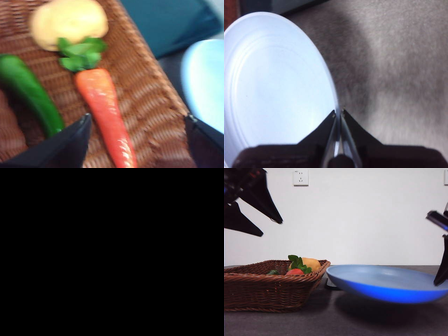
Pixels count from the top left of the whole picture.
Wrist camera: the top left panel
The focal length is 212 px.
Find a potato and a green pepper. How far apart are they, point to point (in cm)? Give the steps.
Potato: pixel (70, 18), depth ≈ 24.1 cm
Green pepper: pixel (28, 89), depth ≈ 22.0 cm
Offset in the image plane ≈ 8.6 cm
Depth offset = 24.1 - 22.0 = 2.1 cm
Total distance = √(offset in the image plane² + depth offset²) = √(8.6² + 2.1²) = 8.9 cm
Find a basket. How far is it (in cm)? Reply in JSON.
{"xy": [144, 92], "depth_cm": 27.3}
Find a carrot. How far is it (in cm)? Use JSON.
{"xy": [106, 117], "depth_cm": 23.6}
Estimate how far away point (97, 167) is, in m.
0.241
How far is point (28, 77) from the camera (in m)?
0.223
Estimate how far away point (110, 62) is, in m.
0.300
